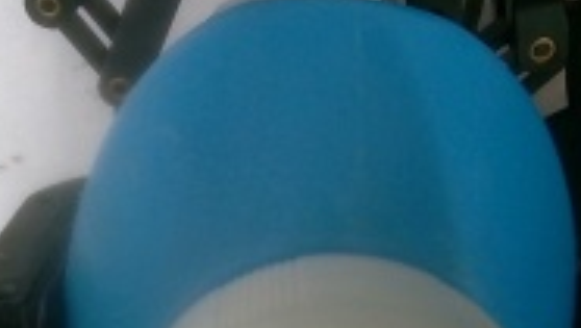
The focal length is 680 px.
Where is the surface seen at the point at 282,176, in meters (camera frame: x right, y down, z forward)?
(-0.001, 0.001, 0.076)

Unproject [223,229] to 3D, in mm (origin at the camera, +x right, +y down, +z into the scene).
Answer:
(-8, 7, 75)

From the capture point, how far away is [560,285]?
3.46 inches

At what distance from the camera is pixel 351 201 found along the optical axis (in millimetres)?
76

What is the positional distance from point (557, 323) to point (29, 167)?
24.5 centimetres

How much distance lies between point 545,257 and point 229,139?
0.042 meters

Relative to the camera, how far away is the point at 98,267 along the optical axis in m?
0.080

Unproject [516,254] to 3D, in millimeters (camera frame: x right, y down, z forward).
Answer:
(27, 11, 84)

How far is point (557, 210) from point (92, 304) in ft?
0.196

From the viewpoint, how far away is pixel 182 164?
7.8cm

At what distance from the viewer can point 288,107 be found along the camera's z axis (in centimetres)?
7.9

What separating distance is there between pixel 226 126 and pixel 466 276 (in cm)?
3.2

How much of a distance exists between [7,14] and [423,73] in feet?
0.758

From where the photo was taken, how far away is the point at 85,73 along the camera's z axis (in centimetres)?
27.7

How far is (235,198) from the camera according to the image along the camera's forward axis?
76 mm

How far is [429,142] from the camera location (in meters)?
0.081

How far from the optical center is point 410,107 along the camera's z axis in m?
0.082
